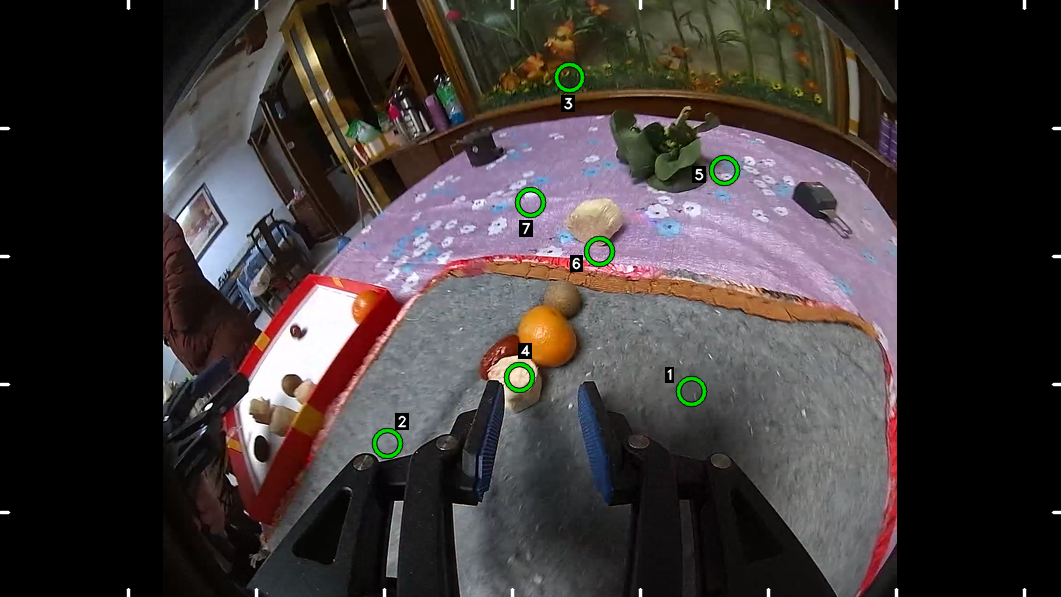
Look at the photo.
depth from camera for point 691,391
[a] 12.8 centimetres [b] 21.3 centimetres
[a] 12.8 centimetres

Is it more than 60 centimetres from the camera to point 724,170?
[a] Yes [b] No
[b] No

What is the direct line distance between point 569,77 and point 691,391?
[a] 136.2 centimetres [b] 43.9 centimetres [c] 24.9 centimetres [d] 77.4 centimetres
[a] 136.2 centimetres

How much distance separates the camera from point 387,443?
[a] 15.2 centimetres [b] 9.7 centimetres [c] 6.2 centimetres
[a] 15.2 centimetres

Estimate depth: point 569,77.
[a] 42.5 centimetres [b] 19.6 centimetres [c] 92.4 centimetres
[c] 92.4 centimetres

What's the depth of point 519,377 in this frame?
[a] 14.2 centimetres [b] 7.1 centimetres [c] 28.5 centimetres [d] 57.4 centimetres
[a] 14.2 centimetres

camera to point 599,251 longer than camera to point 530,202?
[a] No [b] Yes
[a] No

